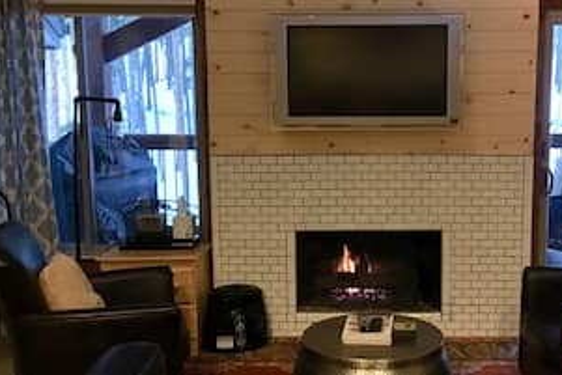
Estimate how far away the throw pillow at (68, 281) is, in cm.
314.1
